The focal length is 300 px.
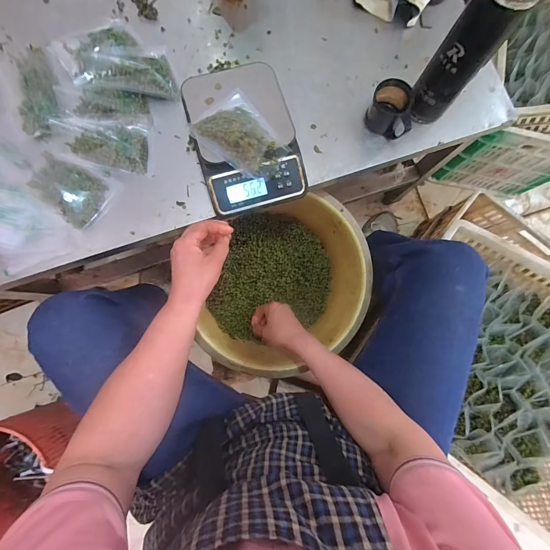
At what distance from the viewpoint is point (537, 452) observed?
1.917ft

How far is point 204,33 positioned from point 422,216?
0.802m

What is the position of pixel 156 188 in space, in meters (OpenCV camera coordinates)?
(-0.190, -0.137, 0.479)

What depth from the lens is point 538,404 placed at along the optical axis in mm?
609

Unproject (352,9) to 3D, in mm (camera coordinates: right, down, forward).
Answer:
(141, -484, 548)

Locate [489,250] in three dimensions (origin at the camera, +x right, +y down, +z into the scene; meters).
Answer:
(0.486, -0.056, 0.680)

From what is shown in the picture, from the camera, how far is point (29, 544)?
8.91 inches

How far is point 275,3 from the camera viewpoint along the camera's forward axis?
0.540 metres

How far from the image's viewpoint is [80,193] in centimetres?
45.9

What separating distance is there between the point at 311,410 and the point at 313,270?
33.6 cm

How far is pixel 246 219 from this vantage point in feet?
2.191

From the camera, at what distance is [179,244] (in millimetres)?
398

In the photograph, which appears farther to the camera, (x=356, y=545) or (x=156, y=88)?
(x=156, y=88)

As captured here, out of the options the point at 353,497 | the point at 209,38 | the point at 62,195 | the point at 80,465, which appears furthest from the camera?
the point at 209,38

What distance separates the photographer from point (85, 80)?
1.550ft

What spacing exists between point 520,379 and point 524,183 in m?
0.676

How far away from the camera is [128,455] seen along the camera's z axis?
33.9cm

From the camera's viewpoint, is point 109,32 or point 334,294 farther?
point 334,294

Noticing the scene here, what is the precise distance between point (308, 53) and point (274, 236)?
345 mm

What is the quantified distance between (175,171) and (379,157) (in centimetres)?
33.7

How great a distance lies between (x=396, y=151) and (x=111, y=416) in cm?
55.7

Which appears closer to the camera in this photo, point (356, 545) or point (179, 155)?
point (356, 545)

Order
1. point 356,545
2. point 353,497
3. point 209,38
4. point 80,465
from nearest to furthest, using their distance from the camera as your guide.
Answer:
point 356,545 → point 353,497 → point 80,465 → point 209,38
